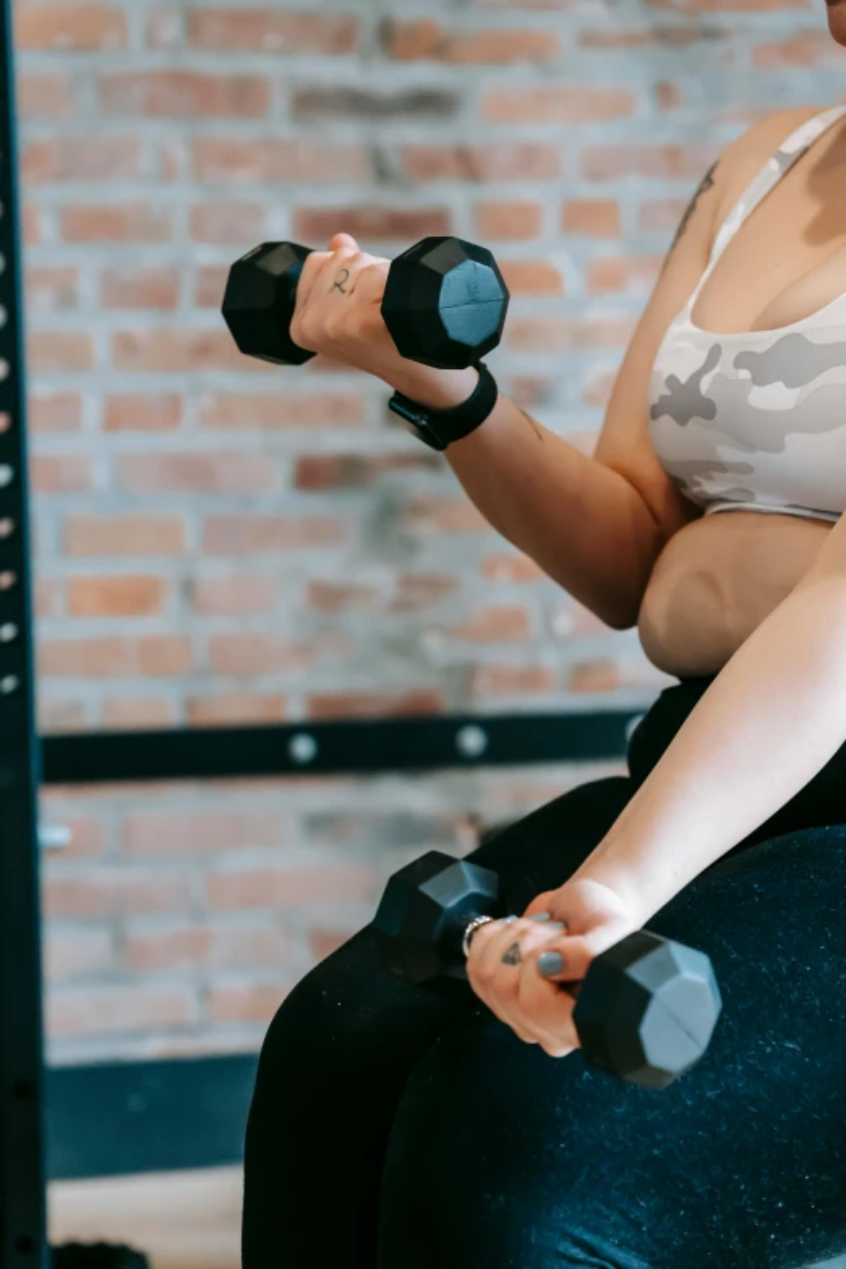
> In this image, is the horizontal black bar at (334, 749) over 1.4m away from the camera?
Yes
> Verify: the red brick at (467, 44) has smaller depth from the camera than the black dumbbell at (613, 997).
No
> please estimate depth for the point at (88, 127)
The point at (88, 127) has a depth from the camera of 2.49m.
